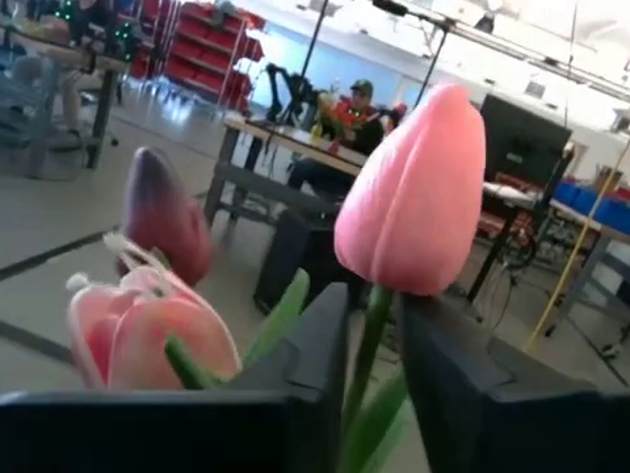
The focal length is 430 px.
[INFO] the surface at (x=574, y=214) or the pink tulip at (x=416, y=197) in front: pink tulip at (x=416, y=197)
[INFO] distance camera to the surface at (x=41, y=224) (meters): 2.32
[INFO] the surface at (x=12, y=272) distance to camera (meters): 1.88
[INFO] foreground pick, the surface at (x=484, y=54) vs the surface at (x=155, y=356): surface at (x=155, y=356)
[INFO] the surface at (x=551, y=150) camera distance (meters): 2.69
[INFO] distance camera to the surface at (x=150, y=289) (meters): 0.10
